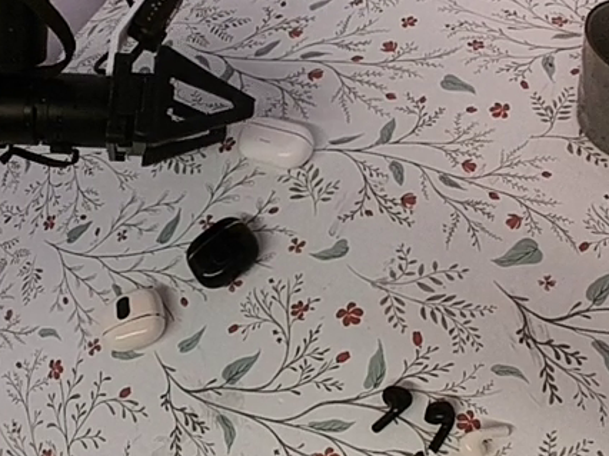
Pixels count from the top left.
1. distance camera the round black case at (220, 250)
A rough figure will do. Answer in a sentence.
The depth is 35 centimeters.
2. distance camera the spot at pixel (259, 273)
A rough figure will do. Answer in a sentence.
The depth is 35 centimeters.
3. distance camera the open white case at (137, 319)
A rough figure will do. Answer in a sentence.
The depth is 34 centimeters.
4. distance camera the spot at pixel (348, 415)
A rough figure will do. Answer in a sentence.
The depth is 29 centimeters.
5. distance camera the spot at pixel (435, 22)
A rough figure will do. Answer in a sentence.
The depth is 43 centimeters.
